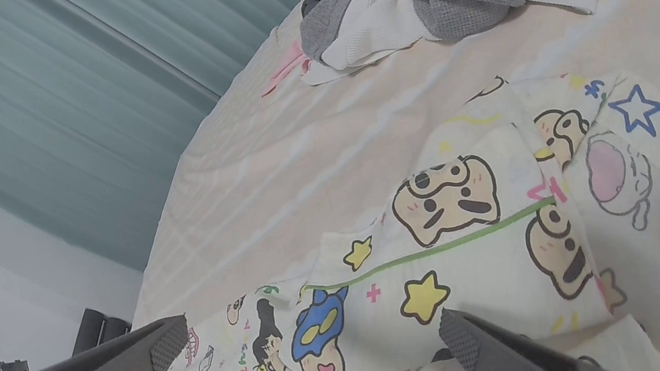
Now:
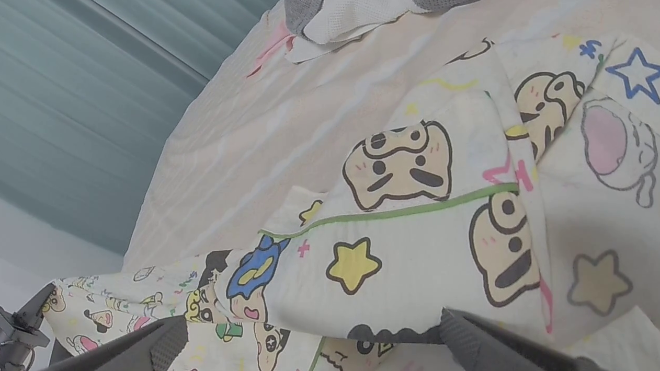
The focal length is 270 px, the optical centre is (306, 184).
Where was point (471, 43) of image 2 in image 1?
[486, 78]
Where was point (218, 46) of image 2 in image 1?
[223, 61]
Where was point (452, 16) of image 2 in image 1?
[465, 46]
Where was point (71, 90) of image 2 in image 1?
[84, 109]
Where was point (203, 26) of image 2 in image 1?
[212, 43]
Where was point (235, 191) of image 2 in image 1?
[262, 212]
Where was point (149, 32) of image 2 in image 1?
[159, 51]
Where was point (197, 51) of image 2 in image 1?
[203, 66]
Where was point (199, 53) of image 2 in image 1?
[205, 67]
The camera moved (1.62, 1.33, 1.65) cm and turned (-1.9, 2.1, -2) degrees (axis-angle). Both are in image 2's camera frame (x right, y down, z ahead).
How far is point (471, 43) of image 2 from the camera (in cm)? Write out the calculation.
In image 1: (486, 78)
Lens distortion: too large to triangulate
Depth ~ 14.5 cm
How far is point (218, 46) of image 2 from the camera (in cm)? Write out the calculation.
In image 1: (223, 61)
Lens distortion: too large to triangulate
Depth ~ 124.2 cm
